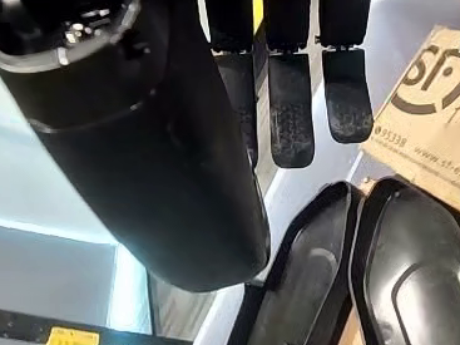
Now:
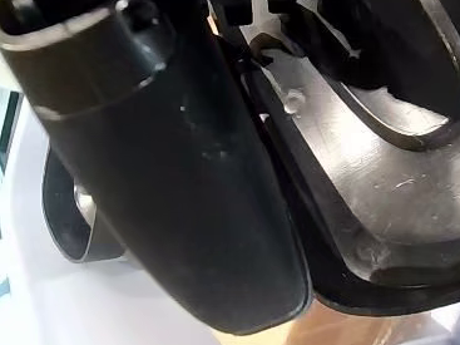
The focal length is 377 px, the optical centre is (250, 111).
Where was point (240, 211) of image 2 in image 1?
on the gripper
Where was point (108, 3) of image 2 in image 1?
on the gripper
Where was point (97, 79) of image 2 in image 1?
on the gripper
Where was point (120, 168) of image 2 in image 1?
on the gripper
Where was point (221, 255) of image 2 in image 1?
on the gripper
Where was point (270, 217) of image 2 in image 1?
on the gripper
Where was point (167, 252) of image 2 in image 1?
on the gripper
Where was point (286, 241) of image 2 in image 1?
on the gripper
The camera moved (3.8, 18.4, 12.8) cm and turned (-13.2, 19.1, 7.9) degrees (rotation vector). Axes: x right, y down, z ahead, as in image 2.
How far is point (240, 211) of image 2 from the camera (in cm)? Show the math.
Same point in image 1: it moves with the camera, so can't triangulate
Estimated depth ≈ 7.4 cm
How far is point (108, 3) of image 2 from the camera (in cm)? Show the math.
Same point in image 1: it moves with the camera, so can't triangulate
Estimated depth ≈ 5.3 cm
